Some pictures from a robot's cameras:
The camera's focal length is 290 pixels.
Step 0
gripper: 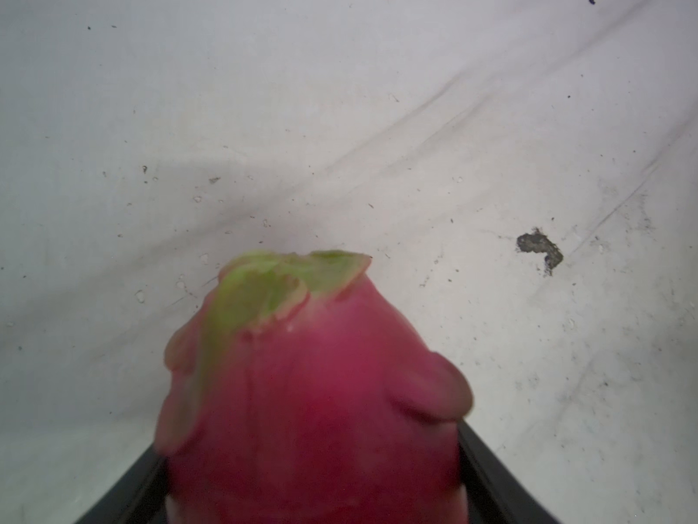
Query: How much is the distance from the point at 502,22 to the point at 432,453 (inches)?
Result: I get 10.7 inches.
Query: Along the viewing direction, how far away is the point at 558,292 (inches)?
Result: 7.6 inches from the camera.
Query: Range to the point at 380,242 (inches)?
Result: 6.6 inches or so.
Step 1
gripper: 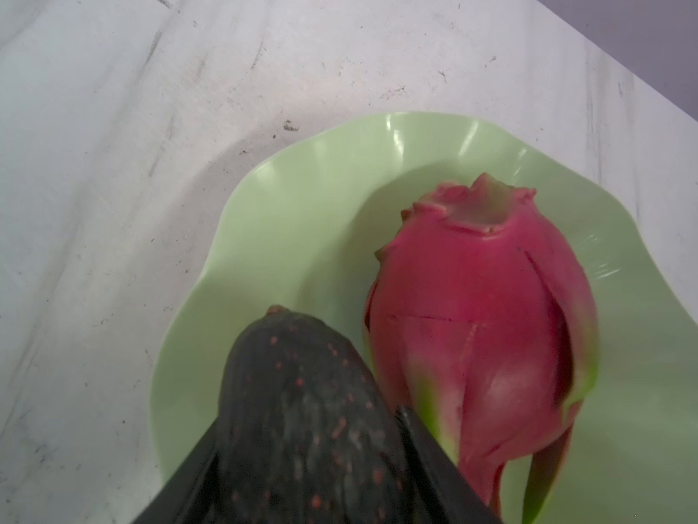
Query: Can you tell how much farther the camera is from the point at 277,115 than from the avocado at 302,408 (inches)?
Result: My estimate is 5.6 inches.
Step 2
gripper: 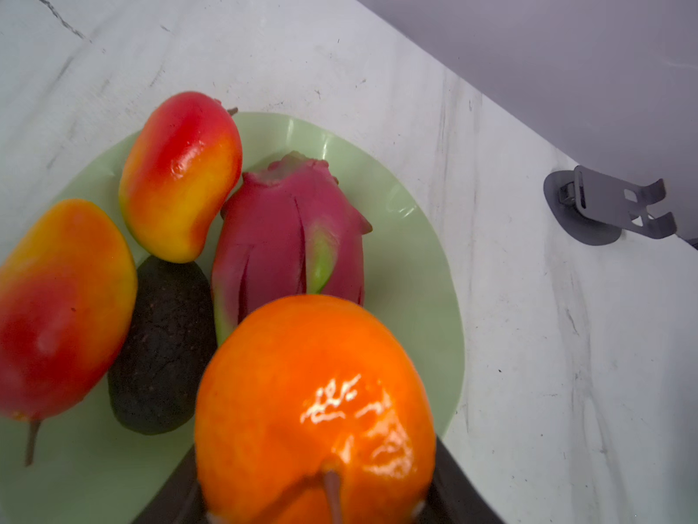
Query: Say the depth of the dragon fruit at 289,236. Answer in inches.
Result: Approximately 5.3 inches.
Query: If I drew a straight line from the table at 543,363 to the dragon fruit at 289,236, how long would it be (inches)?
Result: approx 9.0 inches
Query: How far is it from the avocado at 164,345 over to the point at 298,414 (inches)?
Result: I'd say 4.2 inches.
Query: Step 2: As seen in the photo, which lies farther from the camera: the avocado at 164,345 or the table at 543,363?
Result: The table lies farther out.
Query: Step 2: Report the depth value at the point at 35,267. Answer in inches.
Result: About 3.9 inches.
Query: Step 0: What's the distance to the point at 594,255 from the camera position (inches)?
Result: Approximately 8.1 inches.
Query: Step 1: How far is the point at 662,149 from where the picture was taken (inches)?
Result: Close to 10.9 inches.
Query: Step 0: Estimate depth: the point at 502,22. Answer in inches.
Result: It's roughly 8.8 inches from the lens.
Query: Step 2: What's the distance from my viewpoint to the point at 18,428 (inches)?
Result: 4.1 inches from the camera.
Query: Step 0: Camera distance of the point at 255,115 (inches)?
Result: Roughly 6.4 inches.
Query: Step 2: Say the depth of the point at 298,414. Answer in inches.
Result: It's 2.4 inches away.
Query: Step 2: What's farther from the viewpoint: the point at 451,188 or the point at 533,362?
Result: Looks like the point at 451,188.
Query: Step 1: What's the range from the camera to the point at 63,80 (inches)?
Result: 6.9 inches or so.
